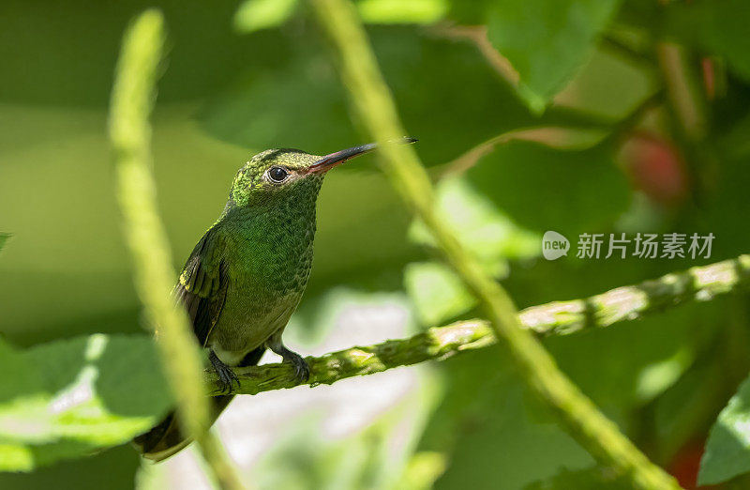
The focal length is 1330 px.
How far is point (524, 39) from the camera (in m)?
0.299
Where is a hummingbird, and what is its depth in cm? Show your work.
Position in the image: (251, 273)
Endpoints: (161, 459), (305, 152)
Apparent span = √((305 - 161)² + (459 - 152)²) = 339 px
True span ≈ 7.8 cm
Distance = focal length × true span / apparent span = 1330 × 7.8 / 339 = 30.6 cm
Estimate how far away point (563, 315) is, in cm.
26.1
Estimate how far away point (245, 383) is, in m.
0.259
